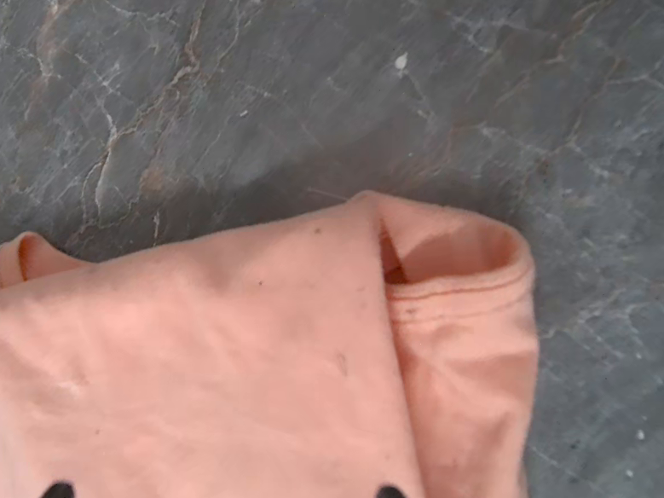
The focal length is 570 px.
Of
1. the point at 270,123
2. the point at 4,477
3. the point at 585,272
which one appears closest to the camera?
the point at 585,272

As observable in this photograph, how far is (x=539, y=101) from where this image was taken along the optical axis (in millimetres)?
173

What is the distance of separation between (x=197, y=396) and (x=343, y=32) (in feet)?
0.412

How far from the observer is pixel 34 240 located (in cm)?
24.0

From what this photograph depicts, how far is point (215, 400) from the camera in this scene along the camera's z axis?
195 mm

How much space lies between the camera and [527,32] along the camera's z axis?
0.172 metres

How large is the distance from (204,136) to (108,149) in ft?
0.162

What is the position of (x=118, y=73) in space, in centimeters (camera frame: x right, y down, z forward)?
(-9.1, -6.9, 22.4)

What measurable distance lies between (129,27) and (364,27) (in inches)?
3.96

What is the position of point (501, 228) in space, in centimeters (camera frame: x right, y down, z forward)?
(4.5, -0.6, 17.2)

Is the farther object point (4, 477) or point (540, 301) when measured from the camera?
point (4, 477)

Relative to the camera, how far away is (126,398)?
0.669 feet

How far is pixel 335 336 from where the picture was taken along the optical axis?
0.576ft

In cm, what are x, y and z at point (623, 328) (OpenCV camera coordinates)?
(7.5, 1.8, 17.4)

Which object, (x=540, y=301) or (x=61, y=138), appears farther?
(x=61, y=138)

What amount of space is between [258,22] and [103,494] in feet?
0.571

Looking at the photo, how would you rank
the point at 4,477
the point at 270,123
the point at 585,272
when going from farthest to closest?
1. the point at 4,477
2. the point at 270,123
3. the point at 585,272

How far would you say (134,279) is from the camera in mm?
188

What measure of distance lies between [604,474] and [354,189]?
0.329 feet

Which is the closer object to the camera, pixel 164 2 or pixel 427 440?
pixel 427 440

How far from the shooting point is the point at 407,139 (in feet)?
0.613

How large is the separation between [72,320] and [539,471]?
0.156 meters

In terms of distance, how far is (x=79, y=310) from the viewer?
0.646ft
